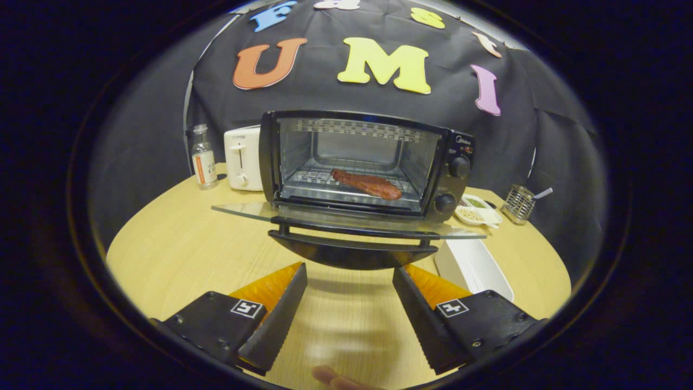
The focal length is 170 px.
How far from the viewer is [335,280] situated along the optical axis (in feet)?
0.615

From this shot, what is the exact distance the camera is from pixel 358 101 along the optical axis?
0.508 meters

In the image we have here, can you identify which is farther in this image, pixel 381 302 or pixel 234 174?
pixel 234 174

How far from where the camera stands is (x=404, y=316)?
0.142m

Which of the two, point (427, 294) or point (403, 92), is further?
point (403, 92)

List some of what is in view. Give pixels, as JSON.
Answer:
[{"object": "wire rack", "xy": [319, 176]}, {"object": "toaster oven door", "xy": [350, 219]}]

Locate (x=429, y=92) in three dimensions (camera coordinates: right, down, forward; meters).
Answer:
(0.291, -0.450, 0.480)

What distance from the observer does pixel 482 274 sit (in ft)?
0.553

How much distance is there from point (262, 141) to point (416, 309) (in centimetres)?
29.3

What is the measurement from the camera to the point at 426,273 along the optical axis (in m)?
0.113

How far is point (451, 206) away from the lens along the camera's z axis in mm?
261

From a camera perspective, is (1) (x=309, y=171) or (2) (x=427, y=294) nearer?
(2) (x=427, y=294)

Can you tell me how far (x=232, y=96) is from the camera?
1.444ft

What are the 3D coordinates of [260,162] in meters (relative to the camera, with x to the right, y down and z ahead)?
(-0.147, -0.066, 0.247)

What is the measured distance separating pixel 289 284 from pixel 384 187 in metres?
0.224

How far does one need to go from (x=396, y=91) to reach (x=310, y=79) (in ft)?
1.005

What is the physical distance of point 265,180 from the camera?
10.31 inches

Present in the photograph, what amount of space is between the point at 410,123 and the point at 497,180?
773 millimetres
